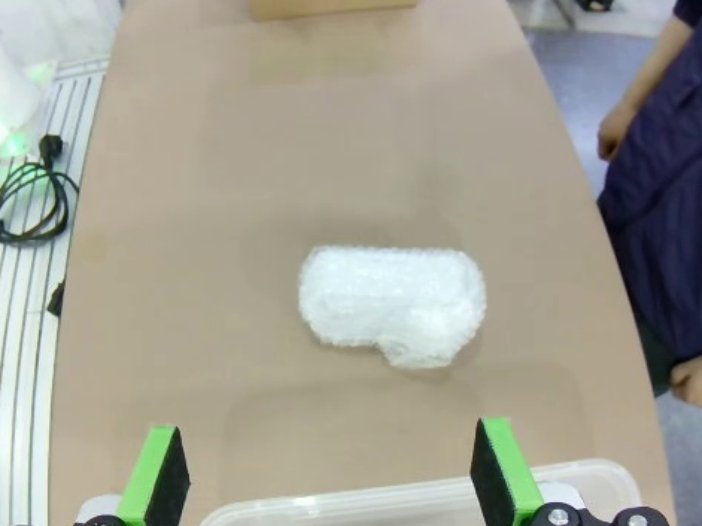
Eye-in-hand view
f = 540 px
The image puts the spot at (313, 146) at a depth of sixty-one centimetres.
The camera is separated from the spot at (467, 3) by seventy-five centimetres.
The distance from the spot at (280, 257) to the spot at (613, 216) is forty-seven centimetres.
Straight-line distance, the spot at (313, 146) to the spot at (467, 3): thirty-seven centimetres.
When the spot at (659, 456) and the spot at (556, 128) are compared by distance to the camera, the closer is the spot at (659, 456).
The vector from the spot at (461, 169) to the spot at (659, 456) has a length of thirty-seven centimetres.
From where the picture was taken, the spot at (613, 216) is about seventy centimetres away.
